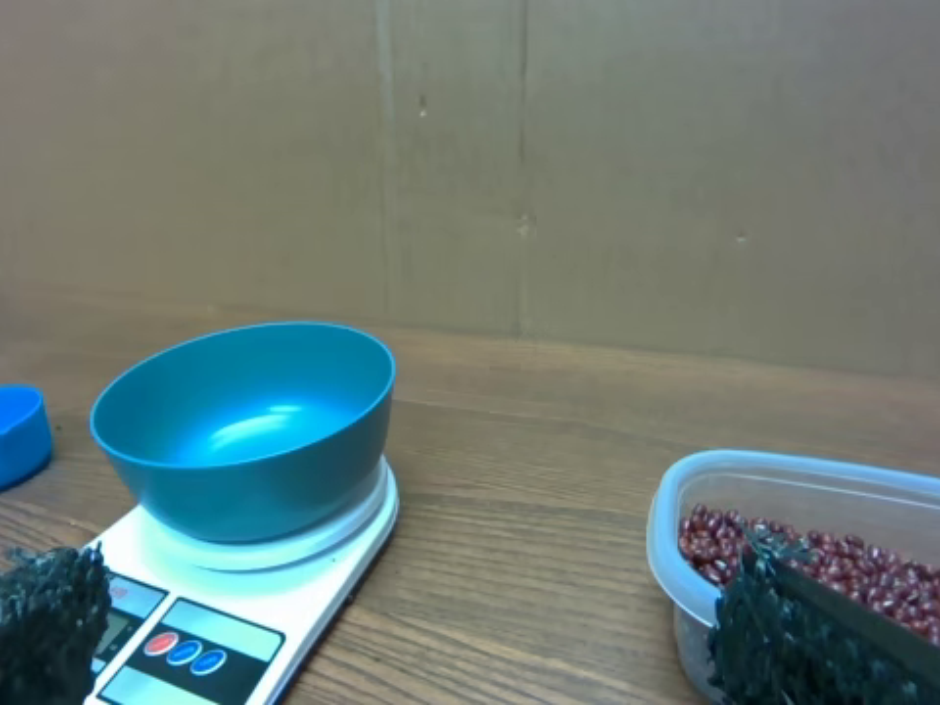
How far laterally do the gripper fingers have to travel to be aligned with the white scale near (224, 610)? From here, 98 mm left.
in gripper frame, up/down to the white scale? 174 mm down in the wrist view.
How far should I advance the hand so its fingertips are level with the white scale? 157 mm along the approach axis.
